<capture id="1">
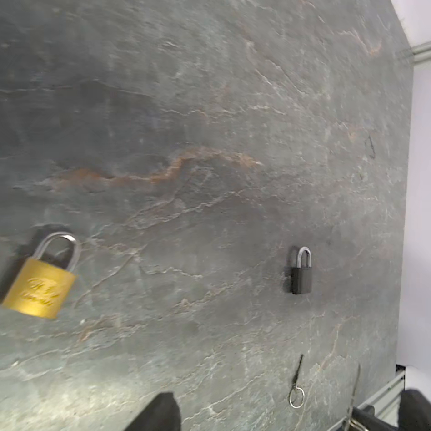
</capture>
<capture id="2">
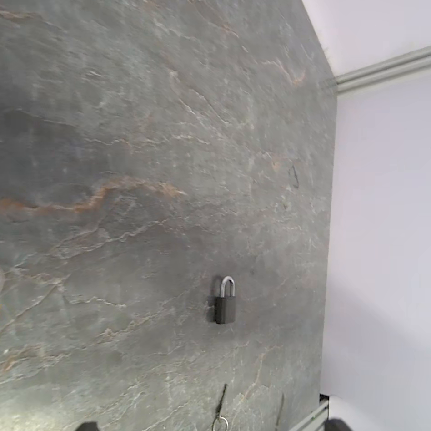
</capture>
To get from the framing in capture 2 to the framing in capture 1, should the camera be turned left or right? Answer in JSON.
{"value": "left"}
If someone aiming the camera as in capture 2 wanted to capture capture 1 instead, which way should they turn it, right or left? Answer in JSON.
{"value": "left"}
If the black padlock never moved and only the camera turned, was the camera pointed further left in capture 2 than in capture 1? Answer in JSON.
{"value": "no"}
